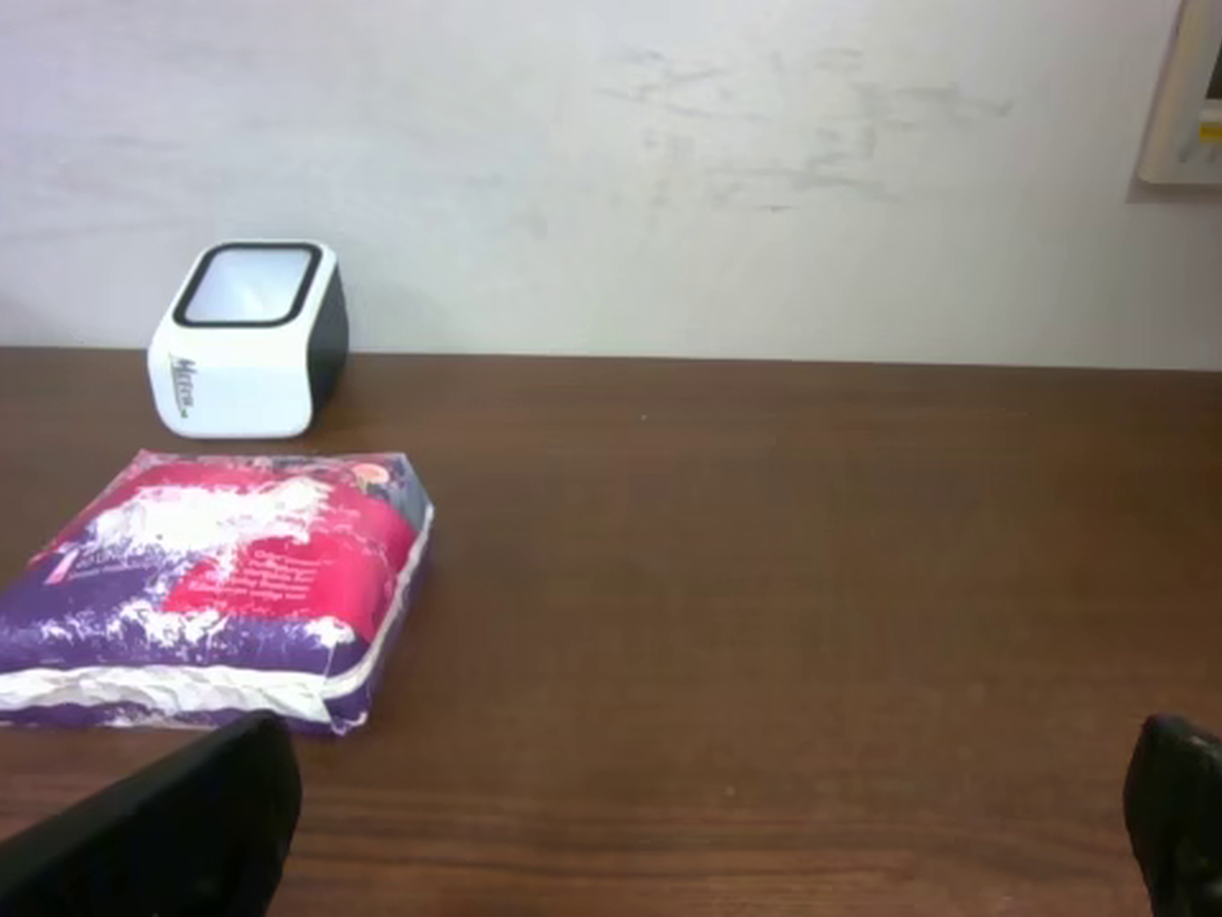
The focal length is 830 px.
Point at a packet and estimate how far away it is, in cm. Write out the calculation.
Position in the image: (204, 592)
Opposite edges: (13, 583), (407, 595)
Size in the image = √((407 - 13)² + (595 - 583)²) = 394 px
Real size ≈ 13.6 cm
Distance = focal length · real size / size in the image = 830 · 13.6 / 394 = 28.6 cm
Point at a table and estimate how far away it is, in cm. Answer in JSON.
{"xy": [915, 587], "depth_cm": 39.2}
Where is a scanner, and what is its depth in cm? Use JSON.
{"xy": [248, 337], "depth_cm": 47.4}
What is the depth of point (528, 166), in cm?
55.0
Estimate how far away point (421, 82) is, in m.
0.52
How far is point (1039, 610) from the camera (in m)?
0.38
